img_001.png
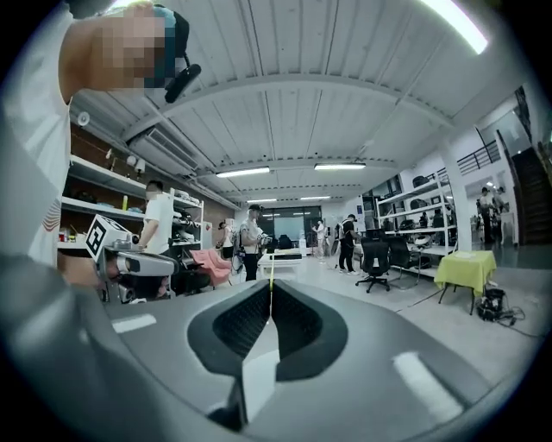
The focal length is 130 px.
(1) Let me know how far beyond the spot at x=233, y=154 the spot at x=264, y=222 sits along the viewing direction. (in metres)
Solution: approximately 2.31 meters
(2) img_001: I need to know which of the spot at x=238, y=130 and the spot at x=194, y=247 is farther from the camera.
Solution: the spot at x=194, y=247
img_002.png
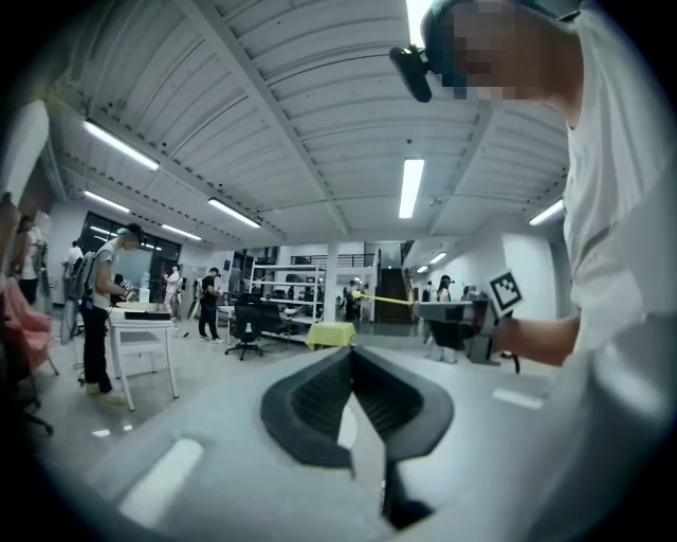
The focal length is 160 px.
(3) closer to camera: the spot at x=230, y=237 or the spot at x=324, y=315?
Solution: the spot at x=324, y=315
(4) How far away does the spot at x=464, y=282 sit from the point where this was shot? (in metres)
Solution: approximately 3.87 meters
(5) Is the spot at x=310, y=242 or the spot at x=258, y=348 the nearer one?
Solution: the spot at x=258, y=348
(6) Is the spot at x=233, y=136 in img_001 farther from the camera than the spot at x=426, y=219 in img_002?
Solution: no
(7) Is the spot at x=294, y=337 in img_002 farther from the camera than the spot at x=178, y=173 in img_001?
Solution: yes
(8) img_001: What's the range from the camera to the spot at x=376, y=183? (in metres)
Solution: approximately 4.09 meters
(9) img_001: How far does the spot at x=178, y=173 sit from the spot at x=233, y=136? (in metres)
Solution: approximately 1.68 meters
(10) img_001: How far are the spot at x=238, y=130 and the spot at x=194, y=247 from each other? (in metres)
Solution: approximately 2.75 meters
